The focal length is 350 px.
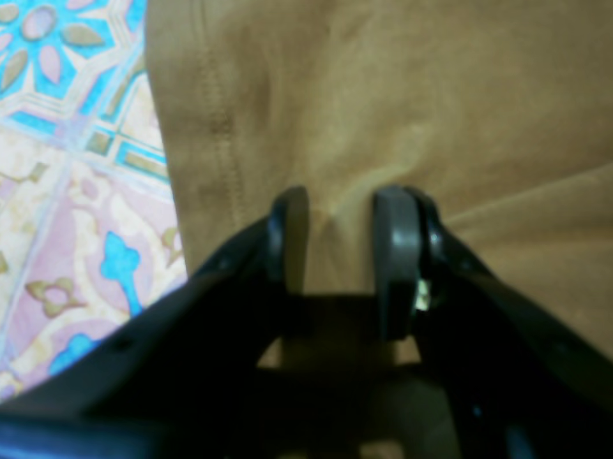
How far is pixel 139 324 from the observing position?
0.220ft

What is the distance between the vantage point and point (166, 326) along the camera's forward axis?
66mm

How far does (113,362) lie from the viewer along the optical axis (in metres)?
0.06

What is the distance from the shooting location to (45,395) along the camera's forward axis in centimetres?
5.3

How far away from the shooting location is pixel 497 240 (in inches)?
4.05

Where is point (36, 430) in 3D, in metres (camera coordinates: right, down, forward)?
(-0.032, 0.024, 0.046)

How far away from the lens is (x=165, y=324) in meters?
0.07

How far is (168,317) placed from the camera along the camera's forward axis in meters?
0.07

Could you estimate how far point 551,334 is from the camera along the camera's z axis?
57mm

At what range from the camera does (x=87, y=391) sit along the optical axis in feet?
0.17

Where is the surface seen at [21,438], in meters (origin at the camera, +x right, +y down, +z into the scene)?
(-0.034, 0.025, 0.046)
